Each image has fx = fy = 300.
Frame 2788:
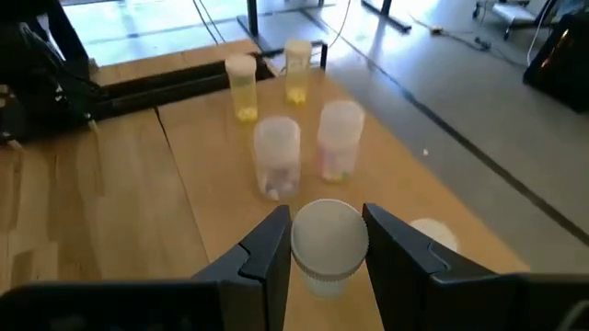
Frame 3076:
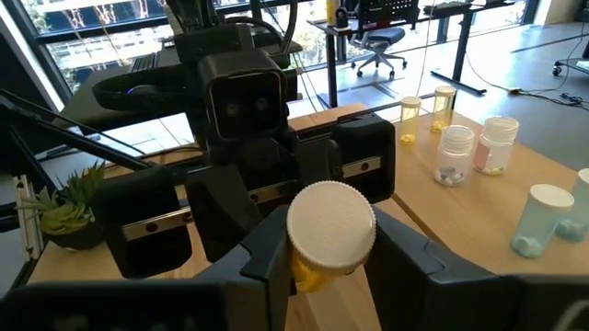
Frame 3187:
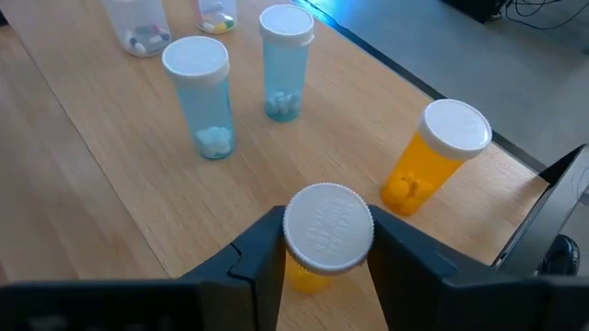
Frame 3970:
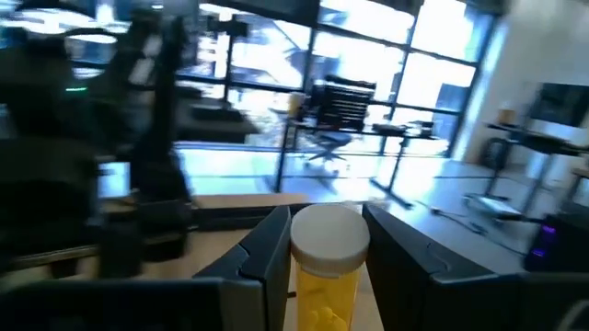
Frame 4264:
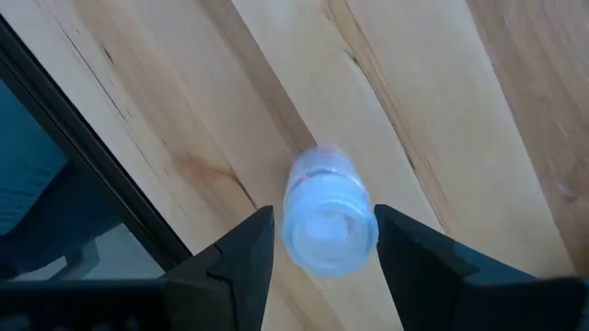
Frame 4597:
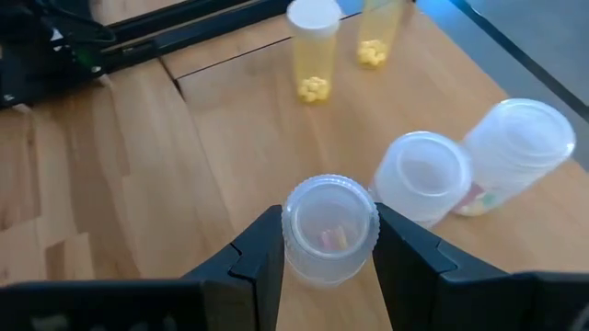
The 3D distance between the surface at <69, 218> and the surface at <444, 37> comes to 40.4 cm.
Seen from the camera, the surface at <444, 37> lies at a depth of 22.2 cm.
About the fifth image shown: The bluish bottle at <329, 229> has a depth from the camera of 8.7 cm.
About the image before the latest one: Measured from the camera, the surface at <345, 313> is 17.9 cm away.
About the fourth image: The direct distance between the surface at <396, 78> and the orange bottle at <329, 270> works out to 454.1 cm.
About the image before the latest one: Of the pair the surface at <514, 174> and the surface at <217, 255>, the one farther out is the surface at <514, 174>.
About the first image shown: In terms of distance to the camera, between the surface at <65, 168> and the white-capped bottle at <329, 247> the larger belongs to the surface at <65, 168>.
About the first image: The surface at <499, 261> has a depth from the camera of 20.9 cm.
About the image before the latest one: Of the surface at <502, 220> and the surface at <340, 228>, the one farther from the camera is the surface at <502, 220>.
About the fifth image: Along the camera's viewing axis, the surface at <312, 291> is 17.5 cm out.
